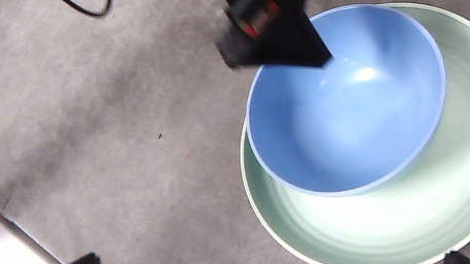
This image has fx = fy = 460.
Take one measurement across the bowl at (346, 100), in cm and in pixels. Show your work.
True size ≈ 13.2 cm
Opposite edges: (272, 176), (424, 28)
Size in pixels = sqrt((424 - 272)^2 + (176 - 28)^2) = 212 px
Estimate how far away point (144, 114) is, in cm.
46.3
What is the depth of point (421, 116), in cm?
31.1
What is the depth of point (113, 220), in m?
0.441
